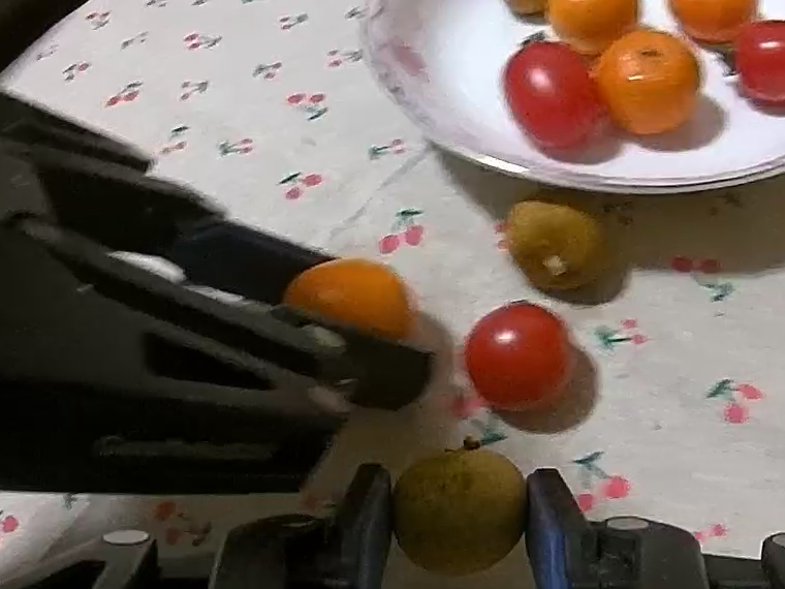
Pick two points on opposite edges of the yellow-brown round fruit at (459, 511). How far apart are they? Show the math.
Physical size ≈ 2.4 cm
Edge pixels: (459, 450), (459, 575)
Size in the image = 575 − 450 = 125 px
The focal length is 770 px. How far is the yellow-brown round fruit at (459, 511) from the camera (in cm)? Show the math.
Depth = focal length × physical size ÷ size in the image = 770 × 2.4 ÷ 125 = 14.8 cm
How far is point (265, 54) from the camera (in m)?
0.32
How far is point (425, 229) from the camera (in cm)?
24.7
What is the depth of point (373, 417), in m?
0.21
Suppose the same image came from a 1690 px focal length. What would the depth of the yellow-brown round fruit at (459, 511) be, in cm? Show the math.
Depth = focal length × physical size ÷ size in the image = 1690 × 2.4 ÷ 125 = 32.4 cm
